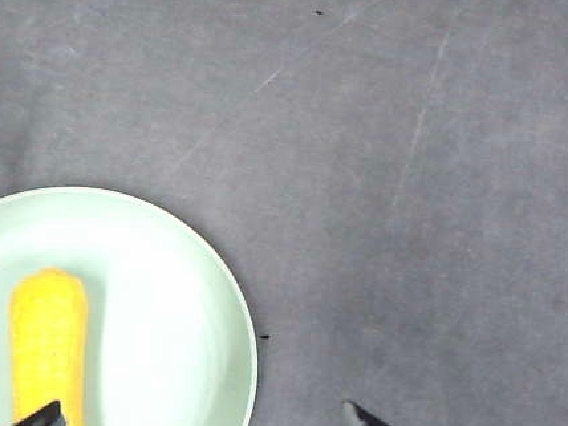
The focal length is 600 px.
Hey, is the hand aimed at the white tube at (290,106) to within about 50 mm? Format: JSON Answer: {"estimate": null}
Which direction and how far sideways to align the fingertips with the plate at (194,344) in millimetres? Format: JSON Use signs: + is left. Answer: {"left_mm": 5}
